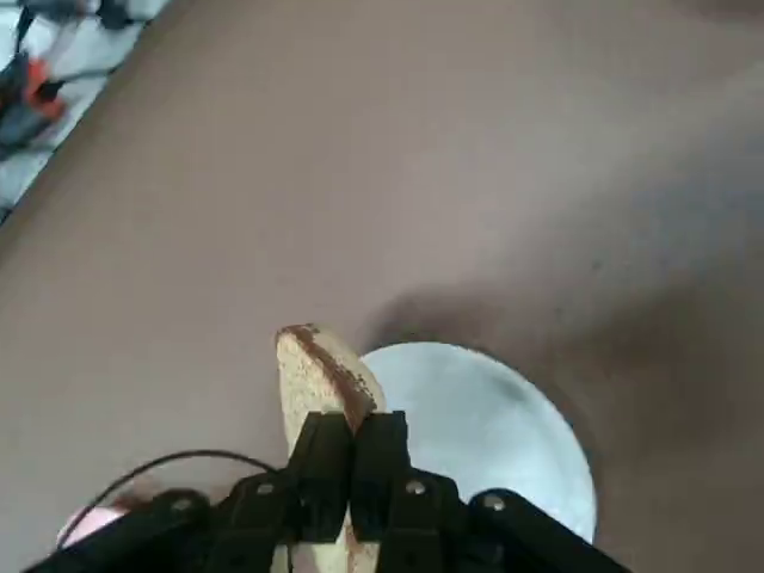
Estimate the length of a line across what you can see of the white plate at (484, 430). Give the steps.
Actual span ≈ 15.6 cm
Edges: (370, 353), (595, 507)
Apparent span = √((595 - 370)² + (507 - 353)²) = 273 px
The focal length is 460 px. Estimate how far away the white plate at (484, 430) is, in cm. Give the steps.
Distance = focal length × actual span / apparent span = 460 × 15.6 / 273 = 26.3 cm
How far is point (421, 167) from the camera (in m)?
0.28
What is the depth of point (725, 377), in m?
0.24
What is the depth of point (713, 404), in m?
0.24
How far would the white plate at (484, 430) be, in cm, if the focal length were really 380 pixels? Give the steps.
Distance = focal length × actual span / apparent span = 380 × 15.6 / 273 = 21.7 cm
